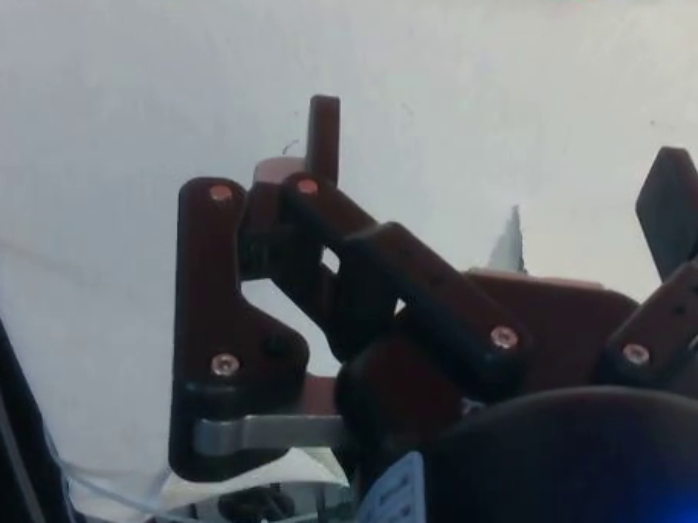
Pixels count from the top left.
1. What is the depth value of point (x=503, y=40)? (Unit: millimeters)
approx. 537 millimeters
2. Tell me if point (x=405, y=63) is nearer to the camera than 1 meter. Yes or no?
yes
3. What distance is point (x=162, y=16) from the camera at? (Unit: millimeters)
approx. 531 millimeters
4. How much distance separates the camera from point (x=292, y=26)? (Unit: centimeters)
approx. 53.3 centimeters
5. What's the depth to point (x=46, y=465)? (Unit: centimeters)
approx. 87.9 centimeters
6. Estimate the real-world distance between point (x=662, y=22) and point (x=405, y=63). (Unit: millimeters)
approx. 147 millimeters
